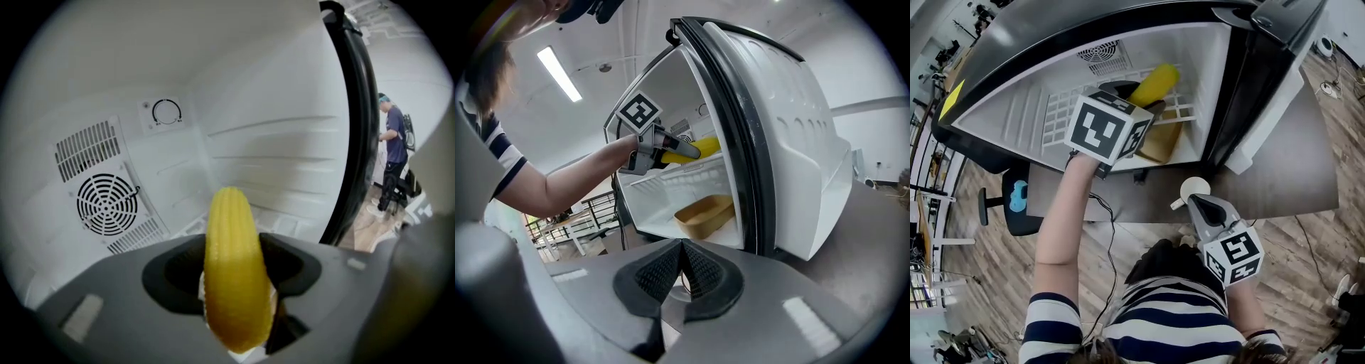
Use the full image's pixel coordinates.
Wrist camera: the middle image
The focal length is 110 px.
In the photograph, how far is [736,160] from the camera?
0.379 feet

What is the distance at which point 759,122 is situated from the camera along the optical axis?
8.8cm

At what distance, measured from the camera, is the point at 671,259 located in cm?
8.5

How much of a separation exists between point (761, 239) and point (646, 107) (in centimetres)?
26.8

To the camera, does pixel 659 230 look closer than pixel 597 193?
Yes

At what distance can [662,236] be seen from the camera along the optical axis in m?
0.31

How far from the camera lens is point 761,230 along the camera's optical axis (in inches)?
4.38

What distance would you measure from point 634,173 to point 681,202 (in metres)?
0.33

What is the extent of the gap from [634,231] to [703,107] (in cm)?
62.8

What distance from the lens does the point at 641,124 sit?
166mm

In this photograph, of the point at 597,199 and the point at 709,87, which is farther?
the point at 597,199

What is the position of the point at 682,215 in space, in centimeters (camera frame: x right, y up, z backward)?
(0.0, -9.6, -31.5)

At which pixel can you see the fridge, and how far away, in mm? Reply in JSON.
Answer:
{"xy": [668, 191], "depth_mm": 540}

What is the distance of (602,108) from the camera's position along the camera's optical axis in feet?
7.08

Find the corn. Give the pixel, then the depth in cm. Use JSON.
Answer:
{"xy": [708, 146], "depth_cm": 24.1}

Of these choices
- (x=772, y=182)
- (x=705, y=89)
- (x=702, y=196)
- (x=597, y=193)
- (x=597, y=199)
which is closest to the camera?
(x=772, y=182)

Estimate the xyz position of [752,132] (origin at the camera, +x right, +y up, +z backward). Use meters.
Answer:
(0.070, 0.052, -0.091)

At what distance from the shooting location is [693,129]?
382 mm

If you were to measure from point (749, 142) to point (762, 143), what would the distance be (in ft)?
0.05
